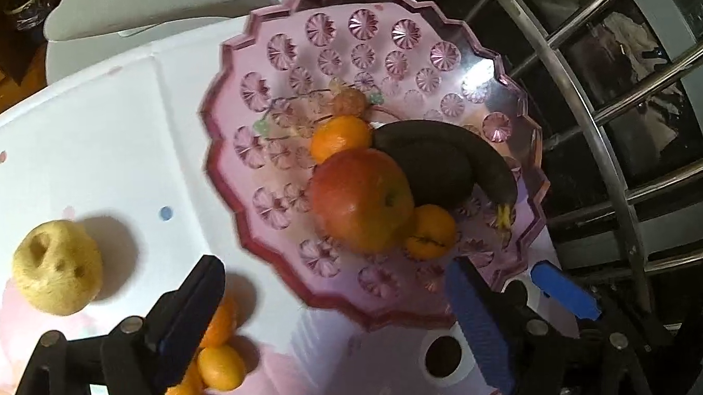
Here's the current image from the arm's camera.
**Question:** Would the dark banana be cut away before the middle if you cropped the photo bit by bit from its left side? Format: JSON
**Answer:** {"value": "no"}

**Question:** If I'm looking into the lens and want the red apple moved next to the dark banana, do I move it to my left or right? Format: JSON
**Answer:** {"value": "left"}

